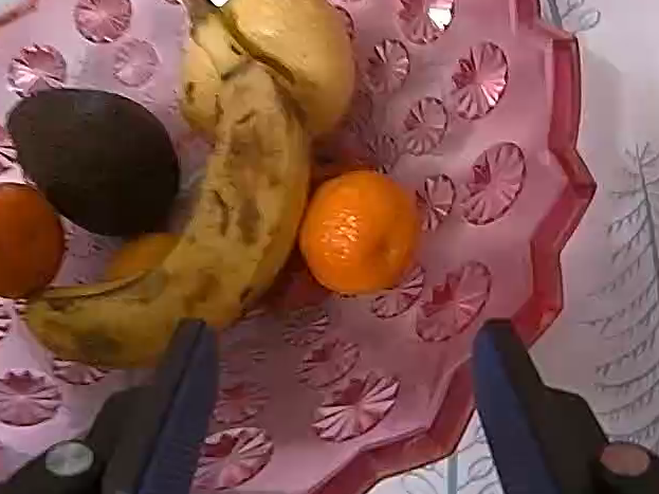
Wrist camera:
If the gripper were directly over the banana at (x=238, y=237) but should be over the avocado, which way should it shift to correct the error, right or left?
Left.
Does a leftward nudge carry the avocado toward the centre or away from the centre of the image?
Away from the centre.
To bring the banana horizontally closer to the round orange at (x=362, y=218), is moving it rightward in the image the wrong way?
No.
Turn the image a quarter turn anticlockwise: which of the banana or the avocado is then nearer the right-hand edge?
The banana.
